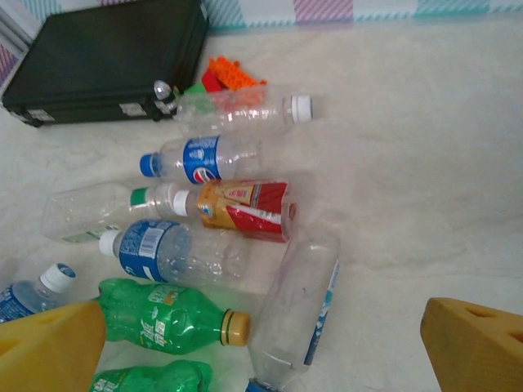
[INFO] jaw alignment to the green plastic bottle at [172, 318]: Left: 78 millimeters, down: 150 millimeters
[INFO] forward distance from the fingertips along the gripper's axis to the green plastic bottle at [172, 318]: 139 millimeters
[INFO] TCP approach offset of the white cap at [59, 277]: 207 millimeters
[INFO] the white cap at [59, 277] horizontal side vs hand: Left
